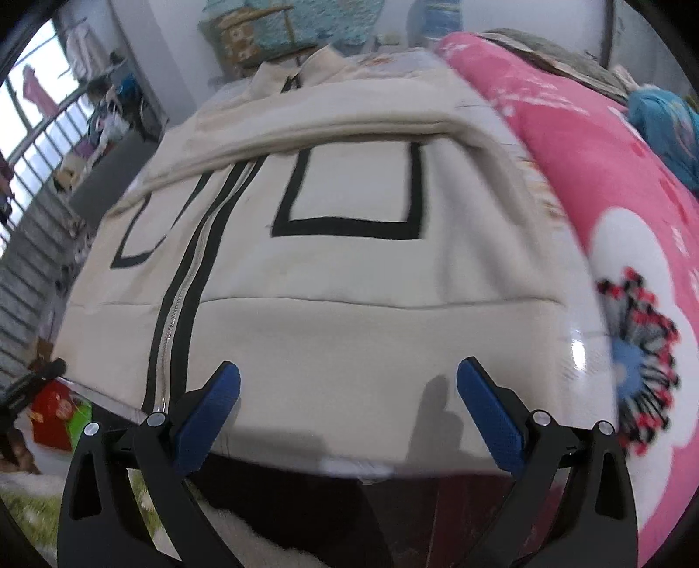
### Estimate depth: point (x=335, y=116). [cm] No need to be exact.
24 cm

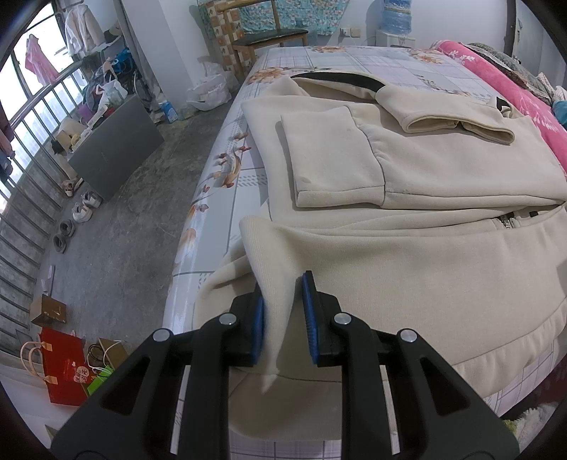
### Estimate depth: point (x=250, y=321). [cm] No need to be exact.
8 cm

